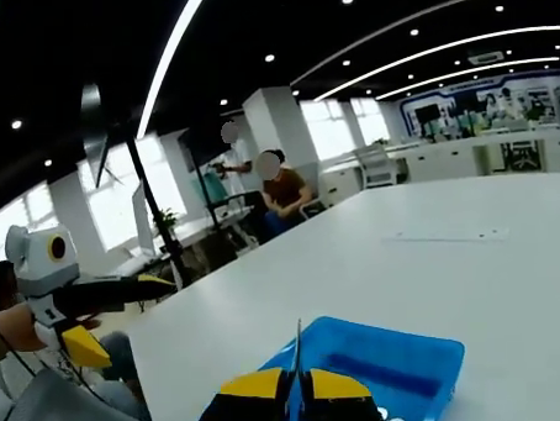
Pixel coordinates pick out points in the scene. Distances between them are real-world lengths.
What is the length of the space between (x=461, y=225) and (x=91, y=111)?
3.558ft

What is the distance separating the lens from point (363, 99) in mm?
5409

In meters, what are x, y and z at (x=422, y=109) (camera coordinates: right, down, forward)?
(2.870, -2.189, 4.518)

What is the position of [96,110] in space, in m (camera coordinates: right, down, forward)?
(-0.536, -0.312, 0.586)

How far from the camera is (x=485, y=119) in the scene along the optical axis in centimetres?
376.0

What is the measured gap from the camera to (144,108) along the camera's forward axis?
293.5cm

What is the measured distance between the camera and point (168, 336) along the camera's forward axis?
0.455m

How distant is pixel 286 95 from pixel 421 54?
259.0 centimetres

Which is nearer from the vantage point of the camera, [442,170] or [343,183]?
[442,170]

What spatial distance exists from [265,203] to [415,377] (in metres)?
2.293

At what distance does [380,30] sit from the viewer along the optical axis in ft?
9.202

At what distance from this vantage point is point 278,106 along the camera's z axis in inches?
160.68

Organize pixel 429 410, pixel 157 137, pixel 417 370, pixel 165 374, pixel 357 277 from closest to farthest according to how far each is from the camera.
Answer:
pixel 429 410 → pixel 417 370 → pixel 165 374 → pixel 357 277 → pixel 157 137

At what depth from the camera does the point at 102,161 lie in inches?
28.05

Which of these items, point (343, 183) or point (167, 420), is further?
point (343, 183)

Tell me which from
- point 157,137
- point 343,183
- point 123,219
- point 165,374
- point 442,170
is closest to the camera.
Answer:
point 165,374

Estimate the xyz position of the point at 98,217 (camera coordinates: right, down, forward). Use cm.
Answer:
(-303.6, 2.0, 358.0)

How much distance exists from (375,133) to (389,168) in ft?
10.206

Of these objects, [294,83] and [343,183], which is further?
[294,83]

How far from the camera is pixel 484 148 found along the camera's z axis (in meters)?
2.269

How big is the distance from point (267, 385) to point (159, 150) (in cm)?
486.5

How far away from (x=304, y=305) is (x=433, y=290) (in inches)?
8.36

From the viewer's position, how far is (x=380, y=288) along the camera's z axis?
14.80 inches
